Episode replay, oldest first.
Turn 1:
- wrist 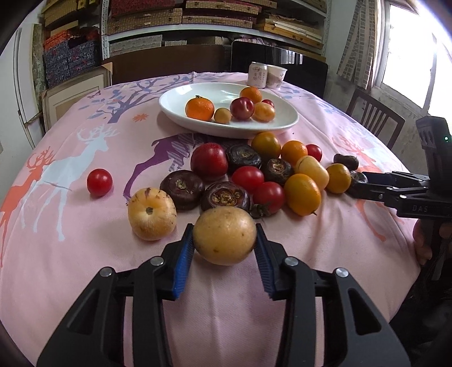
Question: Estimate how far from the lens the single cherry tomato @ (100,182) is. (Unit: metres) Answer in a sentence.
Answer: It's 0.145 metres away.

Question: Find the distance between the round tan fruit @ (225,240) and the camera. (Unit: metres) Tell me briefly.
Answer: Estimated at 0.094 metres.

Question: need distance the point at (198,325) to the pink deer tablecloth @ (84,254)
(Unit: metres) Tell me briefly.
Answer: About 0.109 metres.

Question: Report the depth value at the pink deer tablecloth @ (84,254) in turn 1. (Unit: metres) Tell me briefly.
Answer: Close to 0.105 metres.

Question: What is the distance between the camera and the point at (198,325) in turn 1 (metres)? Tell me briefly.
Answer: 0.086 metres or so.

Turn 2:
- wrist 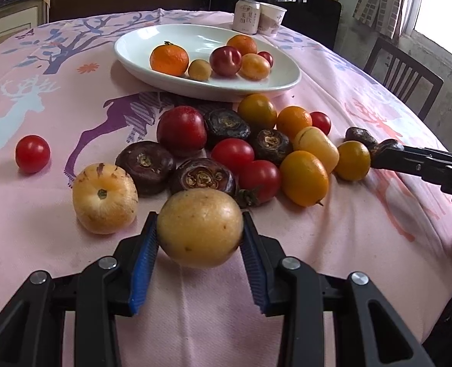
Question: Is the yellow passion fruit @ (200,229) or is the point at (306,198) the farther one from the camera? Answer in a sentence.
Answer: The point at (306,198), it's more distant.

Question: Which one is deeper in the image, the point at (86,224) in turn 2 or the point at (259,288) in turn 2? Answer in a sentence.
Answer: The point at (86,224) in turn 2 is further away.

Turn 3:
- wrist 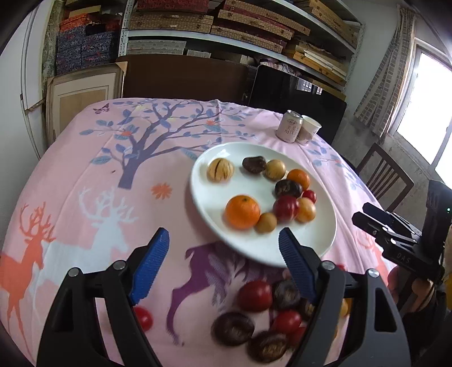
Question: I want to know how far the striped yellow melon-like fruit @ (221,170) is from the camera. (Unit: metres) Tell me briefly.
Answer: Looks like 0.265 metres.

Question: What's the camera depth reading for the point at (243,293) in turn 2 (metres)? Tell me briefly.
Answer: Roughly 0.123 metres from the viewpoint.

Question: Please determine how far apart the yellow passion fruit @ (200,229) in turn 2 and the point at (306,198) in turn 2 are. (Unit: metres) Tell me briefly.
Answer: About 0.093 metres, straight-line.

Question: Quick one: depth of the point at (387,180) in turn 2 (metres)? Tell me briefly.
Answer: Roughly 0.215 metres from the viewpoint.

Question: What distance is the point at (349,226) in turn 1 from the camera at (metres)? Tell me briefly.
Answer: 0.148 metres, roughly.

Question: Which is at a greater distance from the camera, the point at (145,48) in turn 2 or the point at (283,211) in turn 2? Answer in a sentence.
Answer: The point at (145,48) in turn 2, it's more distant.

